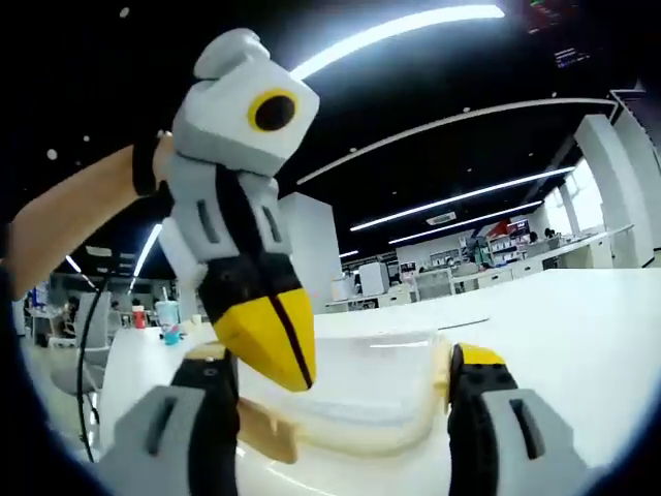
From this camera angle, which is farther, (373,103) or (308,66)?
(373,103)

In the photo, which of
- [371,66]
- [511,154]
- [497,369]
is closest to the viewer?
[497,369]

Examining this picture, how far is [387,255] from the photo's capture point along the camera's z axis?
573.8cm

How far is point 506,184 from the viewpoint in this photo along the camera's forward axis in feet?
12.747

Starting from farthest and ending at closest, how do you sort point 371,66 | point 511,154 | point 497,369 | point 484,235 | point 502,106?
point 484,235 → point 511,154 → point 502,106 → point 371,66 → point 497,369

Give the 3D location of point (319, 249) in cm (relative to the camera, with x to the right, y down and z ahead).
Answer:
(-39.2, -2.7, 374.5)

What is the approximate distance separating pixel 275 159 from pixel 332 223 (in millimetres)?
4160

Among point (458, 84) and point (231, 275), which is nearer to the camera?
point (231, 275)

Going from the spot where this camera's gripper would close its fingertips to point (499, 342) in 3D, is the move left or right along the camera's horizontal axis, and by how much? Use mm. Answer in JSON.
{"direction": "right", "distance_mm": 226}

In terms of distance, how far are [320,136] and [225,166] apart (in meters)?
2.850

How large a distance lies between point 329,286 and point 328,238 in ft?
3.078

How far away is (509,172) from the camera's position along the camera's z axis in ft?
11.557

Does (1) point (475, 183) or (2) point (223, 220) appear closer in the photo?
(2) point (223, 220)

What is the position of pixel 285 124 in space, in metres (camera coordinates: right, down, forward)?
(-0.030, -0.066, 0.098)

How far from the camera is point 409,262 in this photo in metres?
5.704

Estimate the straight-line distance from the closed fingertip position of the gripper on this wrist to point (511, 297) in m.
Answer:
0.629

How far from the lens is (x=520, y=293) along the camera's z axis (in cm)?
49.8

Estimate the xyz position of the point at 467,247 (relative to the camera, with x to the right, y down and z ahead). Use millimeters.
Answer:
(3310, -96, 5095)

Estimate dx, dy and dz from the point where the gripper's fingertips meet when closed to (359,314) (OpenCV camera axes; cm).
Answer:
(7.4, 25.6, 90.3)

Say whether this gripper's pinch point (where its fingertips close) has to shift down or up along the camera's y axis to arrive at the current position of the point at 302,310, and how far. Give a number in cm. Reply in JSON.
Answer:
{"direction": "up", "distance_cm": 2.7}

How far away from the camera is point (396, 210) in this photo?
5161mm

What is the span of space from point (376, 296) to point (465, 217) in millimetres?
4056

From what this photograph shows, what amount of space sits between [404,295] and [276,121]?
8.342ft

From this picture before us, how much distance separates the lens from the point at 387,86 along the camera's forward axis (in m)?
1.809

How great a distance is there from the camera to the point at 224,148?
85mm

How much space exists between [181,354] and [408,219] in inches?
215.76

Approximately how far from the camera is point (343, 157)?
2907mm
